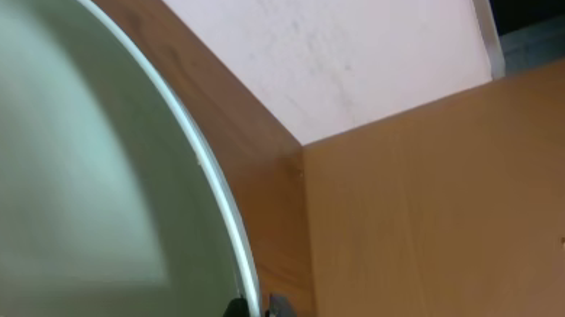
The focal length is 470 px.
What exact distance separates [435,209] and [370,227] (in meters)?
0.109

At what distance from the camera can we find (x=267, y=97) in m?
0.825

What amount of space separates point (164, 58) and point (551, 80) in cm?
60.3

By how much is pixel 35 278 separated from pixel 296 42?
637 mm

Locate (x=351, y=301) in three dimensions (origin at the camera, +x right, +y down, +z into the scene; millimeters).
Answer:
(109, 230, 762)

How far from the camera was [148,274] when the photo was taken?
4.80 inches

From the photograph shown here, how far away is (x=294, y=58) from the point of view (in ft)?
2.467

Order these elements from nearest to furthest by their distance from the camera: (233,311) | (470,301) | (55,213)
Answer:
(233,311) → (55,213) → (470,301)

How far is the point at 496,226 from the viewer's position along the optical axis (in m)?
0.714

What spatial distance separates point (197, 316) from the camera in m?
0.115

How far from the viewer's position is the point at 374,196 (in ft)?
2.712

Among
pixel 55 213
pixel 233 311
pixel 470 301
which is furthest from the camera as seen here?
pixel 470 301

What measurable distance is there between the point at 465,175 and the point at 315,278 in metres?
0.297

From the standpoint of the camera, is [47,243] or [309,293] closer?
[47,243]

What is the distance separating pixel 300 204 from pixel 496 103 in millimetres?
367

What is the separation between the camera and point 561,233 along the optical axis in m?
0.672

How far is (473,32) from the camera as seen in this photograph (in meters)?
0.749

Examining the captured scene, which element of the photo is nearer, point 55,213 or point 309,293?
point 55,213

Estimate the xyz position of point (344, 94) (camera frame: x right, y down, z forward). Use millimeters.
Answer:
(107, -112, 840)

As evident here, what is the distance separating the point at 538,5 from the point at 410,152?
293 millimetres

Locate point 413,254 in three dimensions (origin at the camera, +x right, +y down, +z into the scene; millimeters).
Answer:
(204, 150, 751)

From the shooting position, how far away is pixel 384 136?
2.853 feet

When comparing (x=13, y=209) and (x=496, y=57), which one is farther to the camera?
(x=496, y=57)
